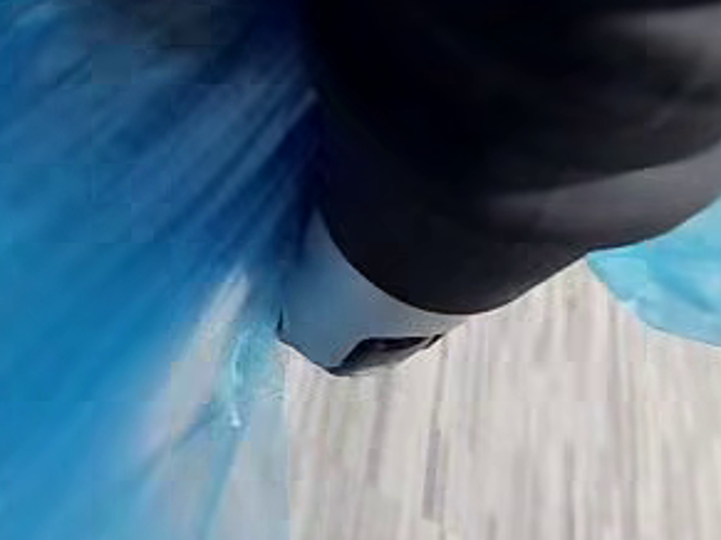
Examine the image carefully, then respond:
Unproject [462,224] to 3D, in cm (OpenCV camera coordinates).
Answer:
(1.2, -0.6, 9.0)

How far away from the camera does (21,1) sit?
0.104 meters

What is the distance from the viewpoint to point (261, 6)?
0.347 ft

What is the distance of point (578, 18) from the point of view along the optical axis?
0.062 m

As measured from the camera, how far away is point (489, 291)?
10.0cm

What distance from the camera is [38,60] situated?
112 mm

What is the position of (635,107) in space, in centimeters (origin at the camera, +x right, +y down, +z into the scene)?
(2.5, -1.5, 6.7)

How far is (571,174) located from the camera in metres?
0.081

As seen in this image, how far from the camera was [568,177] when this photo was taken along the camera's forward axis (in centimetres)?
8.1

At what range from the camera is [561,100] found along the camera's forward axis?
0.068 meters

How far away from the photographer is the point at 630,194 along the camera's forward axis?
8.5cm

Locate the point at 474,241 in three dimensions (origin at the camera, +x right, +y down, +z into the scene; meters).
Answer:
(0.014, -0.004, 0.092)
